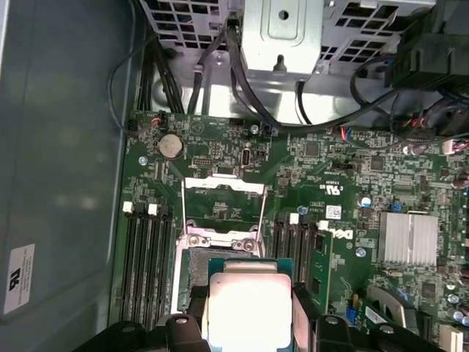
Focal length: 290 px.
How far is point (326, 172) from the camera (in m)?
0.25
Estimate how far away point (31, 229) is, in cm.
14.3
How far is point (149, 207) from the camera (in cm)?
23.9
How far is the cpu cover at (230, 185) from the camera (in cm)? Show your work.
Actual size: about 6.8 cm
Edges: (185, 181), (263, 188)
Size in pixels = sqrt((263 - 185)^2 + (188 - 181)^2) = 78 px
Depth = focal length * actual size / size in pixels = 290 * 6.8 / 78 = 25.3 cm
